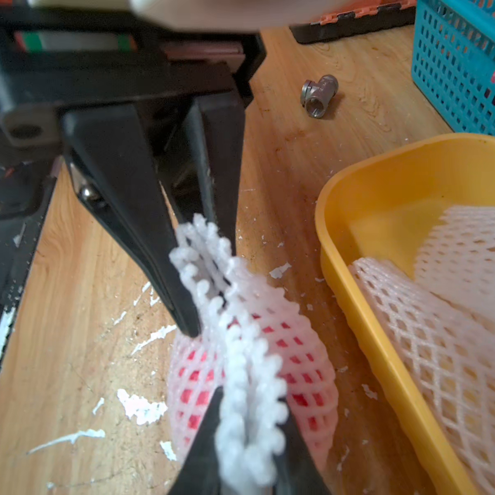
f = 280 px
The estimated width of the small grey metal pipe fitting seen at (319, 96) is 0.038 meters.
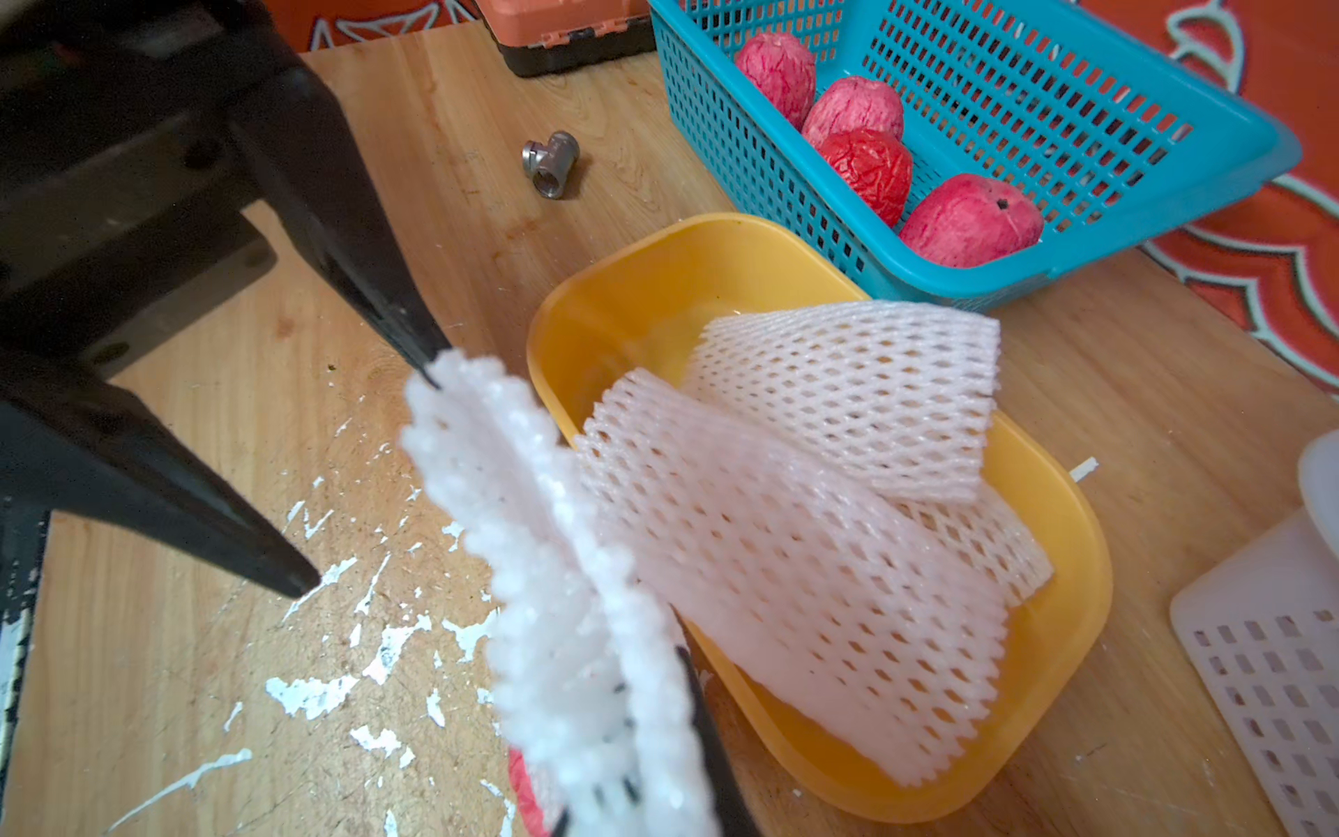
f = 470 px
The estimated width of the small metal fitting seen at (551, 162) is 0.037 meters.
